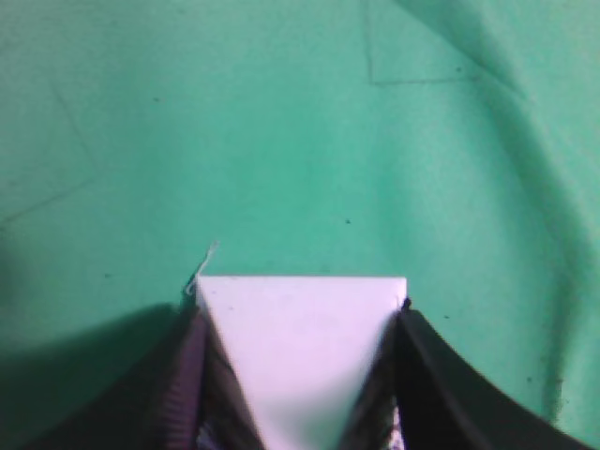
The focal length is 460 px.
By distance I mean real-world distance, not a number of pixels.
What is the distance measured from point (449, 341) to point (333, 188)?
2.22 inches

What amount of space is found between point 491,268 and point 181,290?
0.090 m

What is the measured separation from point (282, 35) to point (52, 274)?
0.310 ft

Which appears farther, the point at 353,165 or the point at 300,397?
the point at 353,165

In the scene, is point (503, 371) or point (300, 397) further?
point (503, 371)

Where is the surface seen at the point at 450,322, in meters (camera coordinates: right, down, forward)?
(0.043, 0.034, 0.135)

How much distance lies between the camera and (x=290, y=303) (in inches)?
4.57

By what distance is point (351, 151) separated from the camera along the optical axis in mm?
132

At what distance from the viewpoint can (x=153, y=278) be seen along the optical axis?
13.3cm

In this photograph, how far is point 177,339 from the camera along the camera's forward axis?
97 mm

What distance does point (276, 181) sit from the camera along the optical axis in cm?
13.2

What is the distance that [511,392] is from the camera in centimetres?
13.8

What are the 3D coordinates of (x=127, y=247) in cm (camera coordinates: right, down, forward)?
(-5.0, 1.1, 13.2)

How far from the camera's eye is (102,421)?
70 mm

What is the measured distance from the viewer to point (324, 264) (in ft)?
0.434

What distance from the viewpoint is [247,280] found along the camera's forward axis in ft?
0.390

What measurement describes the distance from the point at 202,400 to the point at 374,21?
10.9 cm

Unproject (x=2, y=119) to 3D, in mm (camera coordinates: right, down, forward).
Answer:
(-84, -25, 130)

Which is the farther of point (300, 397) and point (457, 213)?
point (457, 213)

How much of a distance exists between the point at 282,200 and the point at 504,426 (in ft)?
0.263
